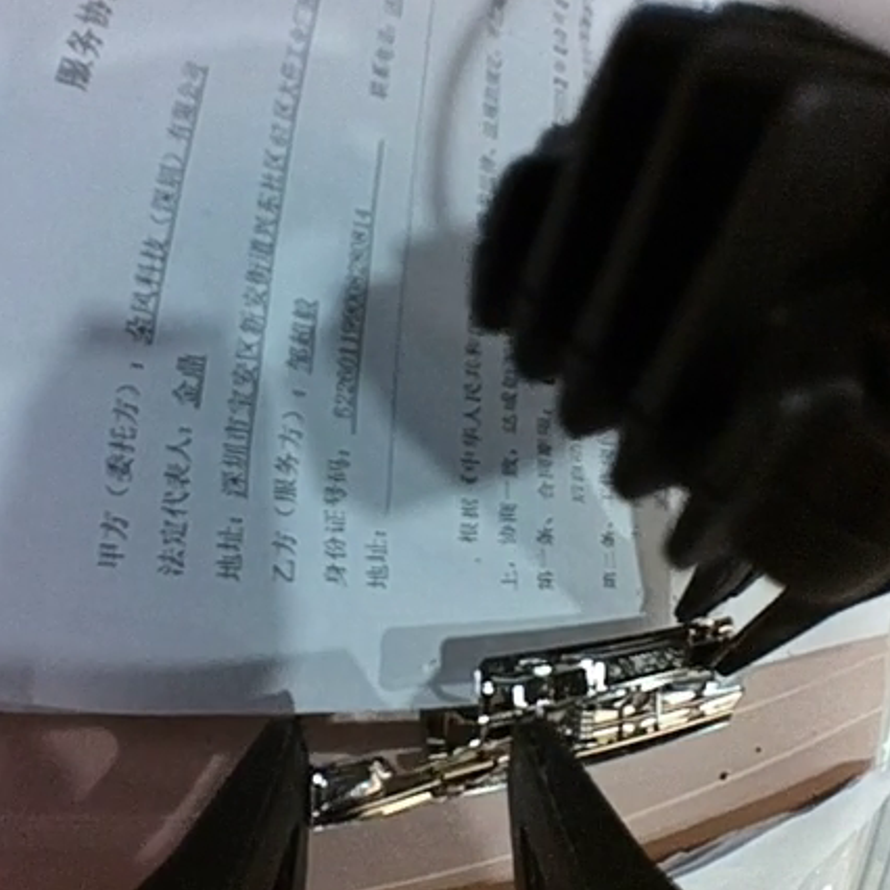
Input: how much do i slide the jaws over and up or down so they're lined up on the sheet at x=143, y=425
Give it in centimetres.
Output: 4.0 cm to the left and 3.8 cm up.
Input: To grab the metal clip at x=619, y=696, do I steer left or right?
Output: Right.
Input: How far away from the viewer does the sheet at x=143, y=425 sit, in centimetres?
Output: 10.2 cm.
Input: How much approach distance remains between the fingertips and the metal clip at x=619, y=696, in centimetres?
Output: 2.4 cm.
